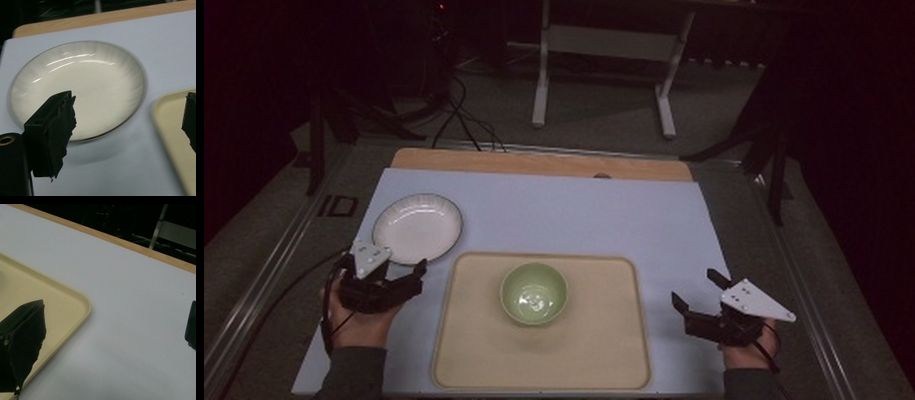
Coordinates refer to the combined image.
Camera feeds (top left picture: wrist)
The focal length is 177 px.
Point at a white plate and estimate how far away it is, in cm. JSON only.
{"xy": [78, 87], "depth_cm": 25.9}
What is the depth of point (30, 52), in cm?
33.0
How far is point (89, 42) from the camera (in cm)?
29.1
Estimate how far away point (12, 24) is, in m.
1.203
